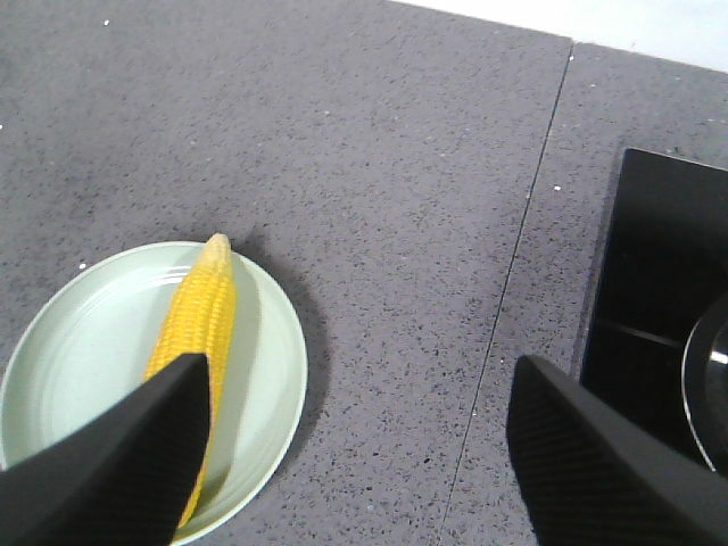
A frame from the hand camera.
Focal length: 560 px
measured fingertip distance to the pan at (x=708, y=393): 0.318 m.
